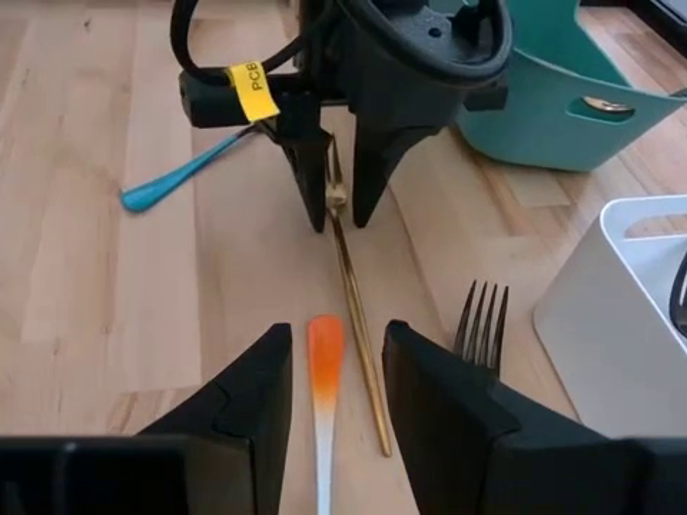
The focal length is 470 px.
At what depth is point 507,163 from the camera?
0.378m

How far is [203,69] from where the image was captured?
0.219m

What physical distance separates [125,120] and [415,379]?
330mm

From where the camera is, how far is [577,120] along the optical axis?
328 mm

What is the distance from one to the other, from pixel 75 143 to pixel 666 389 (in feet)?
1.204

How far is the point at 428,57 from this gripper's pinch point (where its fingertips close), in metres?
0.129

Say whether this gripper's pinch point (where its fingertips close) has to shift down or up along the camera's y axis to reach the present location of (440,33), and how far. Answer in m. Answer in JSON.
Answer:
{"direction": "up", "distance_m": 0.114}

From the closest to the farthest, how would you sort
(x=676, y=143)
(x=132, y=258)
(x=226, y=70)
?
1. (x=226, y=70)
2. (x=132, y=258)
3. (x=676, y=143)

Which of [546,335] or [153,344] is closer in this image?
[153,344]

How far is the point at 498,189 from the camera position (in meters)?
0.357

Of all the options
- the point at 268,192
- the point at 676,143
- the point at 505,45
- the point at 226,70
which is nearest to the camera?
the point at 505,45

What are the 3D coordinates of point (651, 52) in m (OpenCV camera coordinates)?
(0.330, -0.221, 0.532)

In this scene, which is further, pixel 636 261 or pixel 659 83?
pixel 659 83

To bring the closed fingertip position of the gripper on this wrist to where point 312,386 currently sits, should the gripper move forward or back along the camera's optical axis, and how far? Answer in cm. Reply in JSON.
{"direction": "forward", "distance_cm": 12.9}

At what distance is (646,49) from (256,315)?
53.0cm

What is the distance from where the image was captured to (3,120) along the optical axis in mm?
314

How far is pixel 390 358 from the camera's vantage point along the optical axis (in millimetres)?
102

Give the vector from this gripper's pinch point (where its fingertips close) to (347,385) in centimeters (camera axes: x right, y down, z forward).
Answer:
(0.2, 4.8, 13.4)

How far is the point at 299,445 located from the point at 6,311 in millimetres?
172

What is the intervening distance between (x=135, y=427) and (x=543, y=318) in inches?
8.98

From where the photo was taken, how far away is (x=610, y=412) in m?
0.235

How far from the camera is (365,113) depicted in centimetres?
22.1

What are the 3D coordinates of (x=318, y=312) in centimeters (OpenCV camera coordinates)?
(-1.5, 3.2, 26.7)

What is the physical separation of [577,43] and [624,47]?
0.493 feet

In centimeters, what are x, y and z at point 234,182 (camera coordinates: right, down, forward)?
(-7.6, -5.2, 31.6)

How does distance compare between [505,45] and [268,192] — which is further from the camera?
[268,192]

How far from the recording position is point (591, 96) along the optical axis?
0.313 m
